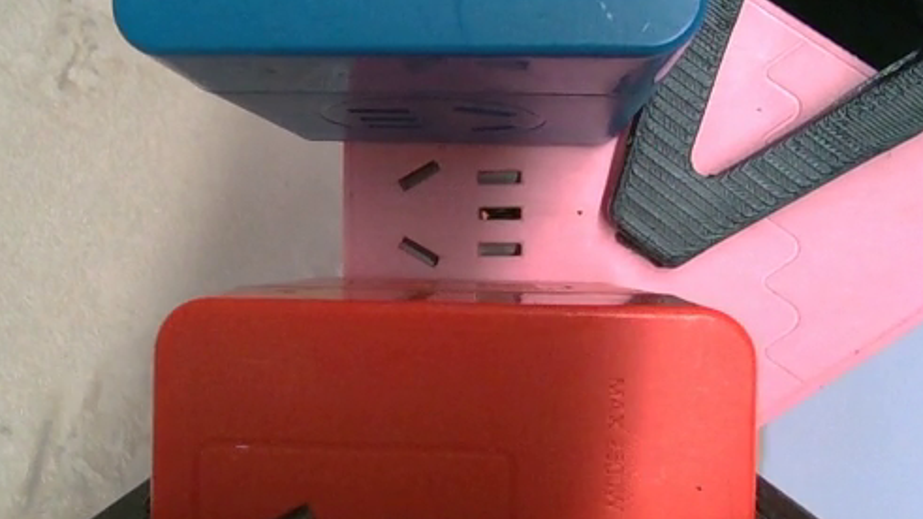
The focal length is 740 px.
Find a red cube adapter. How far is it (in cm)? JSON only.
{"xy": [474, 493], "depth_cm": 6.9}
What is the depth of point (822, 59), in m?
0.122
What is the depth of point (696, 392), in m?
0.068
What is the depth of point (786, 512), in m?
0.073
